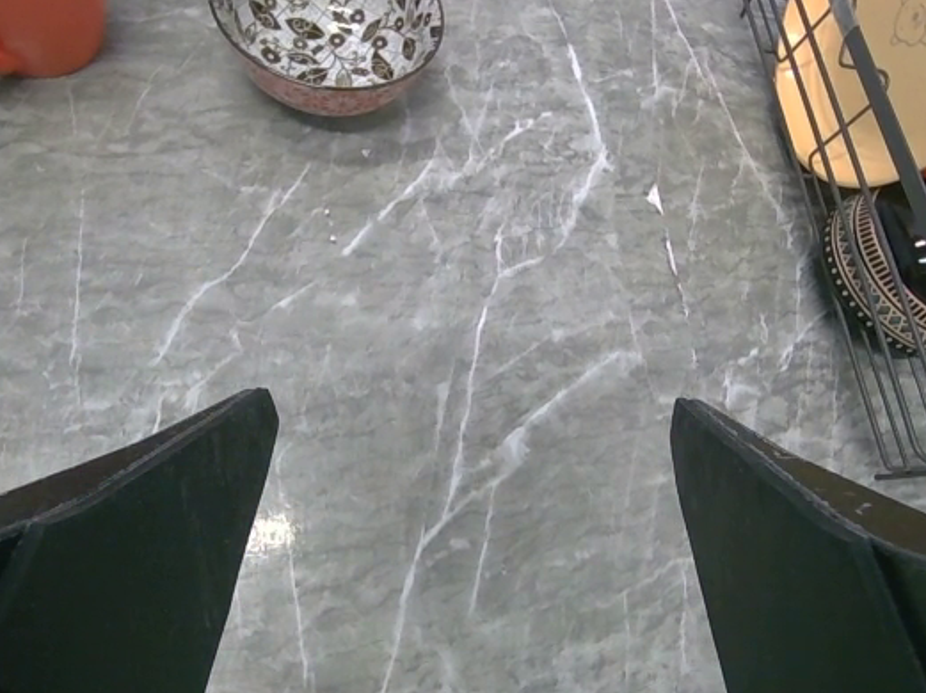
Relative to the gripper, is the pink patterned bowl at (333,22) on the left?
Yes.

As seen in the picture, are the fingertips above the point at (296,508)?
Yes.

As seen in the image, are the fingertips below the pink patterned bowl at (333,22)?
Yes.

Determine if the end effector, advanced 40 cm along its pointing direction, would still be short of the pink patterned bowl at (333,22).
No.

